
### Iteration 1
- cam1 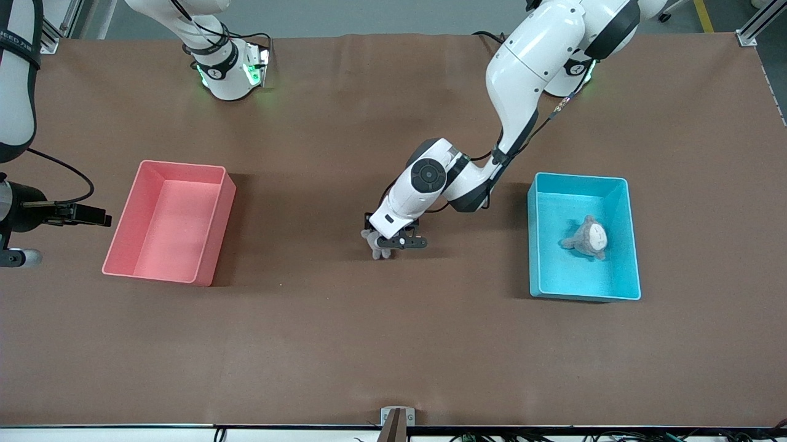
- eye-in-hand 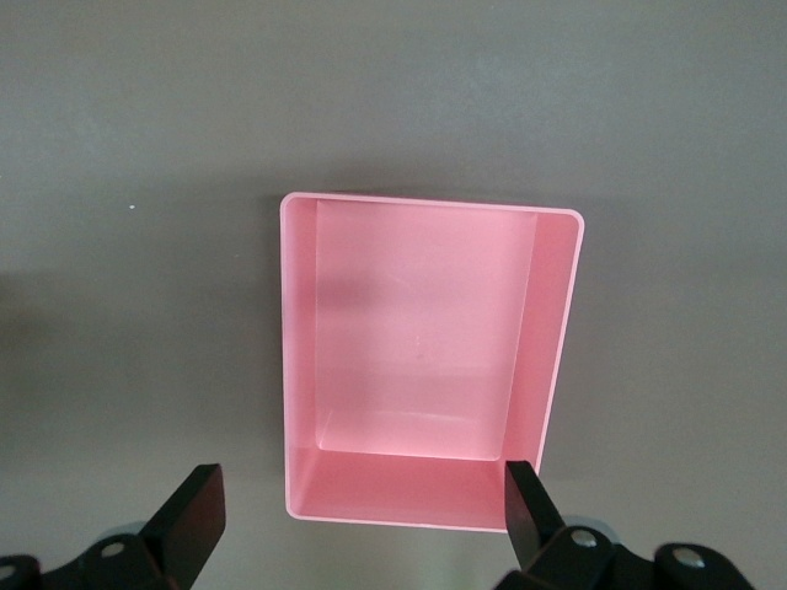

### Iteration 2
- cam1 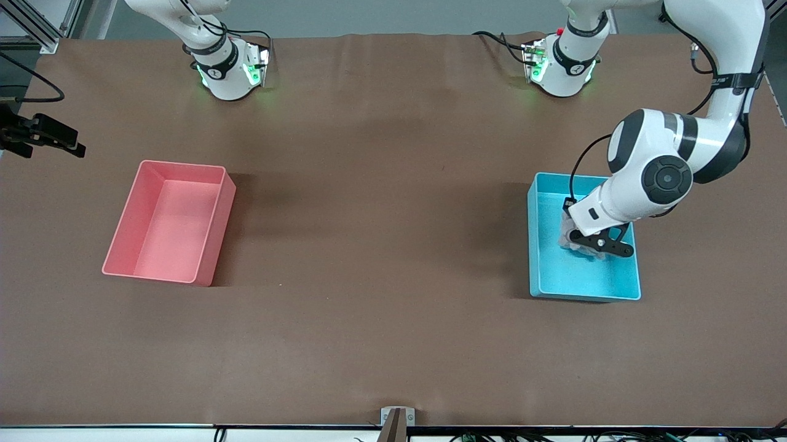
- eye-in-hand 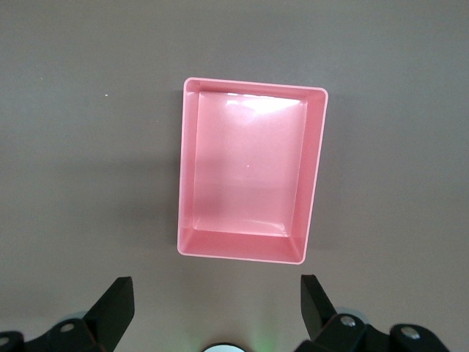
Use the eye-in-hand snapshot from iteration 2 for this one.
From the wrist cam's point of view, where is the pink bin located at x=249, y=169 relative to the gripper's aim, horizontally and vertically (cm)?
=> Right: 4.3 cm, up: 2.6 cm.
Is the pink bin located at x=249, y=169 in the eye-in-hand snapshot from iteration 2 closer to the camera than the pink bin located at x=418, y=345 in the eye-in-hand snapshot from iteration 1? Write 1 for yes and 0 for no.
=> 0
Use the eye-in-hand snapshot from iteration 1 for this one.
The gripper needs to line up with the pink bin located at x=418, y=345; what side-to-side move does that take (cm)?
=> Right: 3.8 cm.
